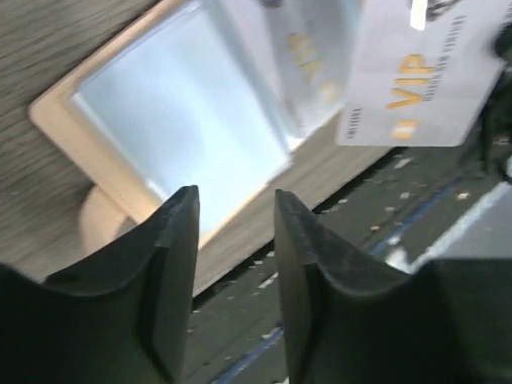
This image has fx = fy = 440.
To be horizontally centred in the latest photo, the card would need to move left.
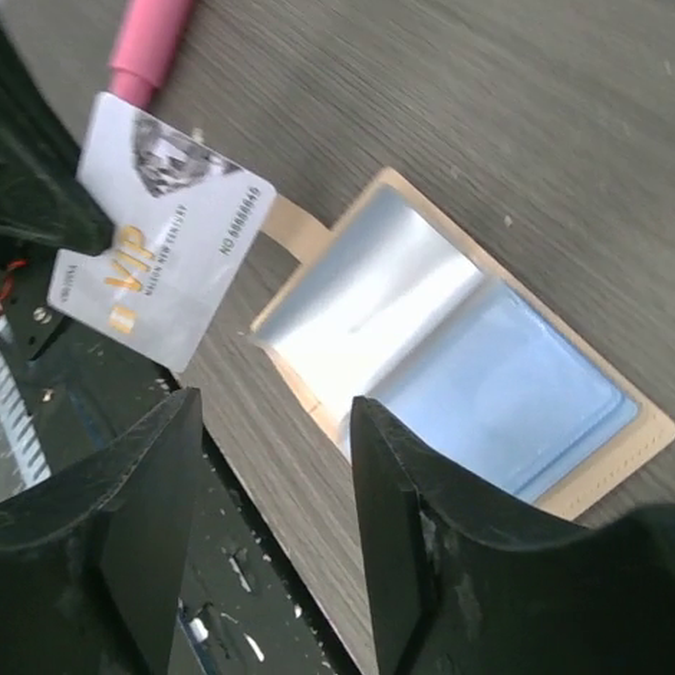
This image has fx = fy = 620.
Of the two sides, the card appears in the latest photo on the left.
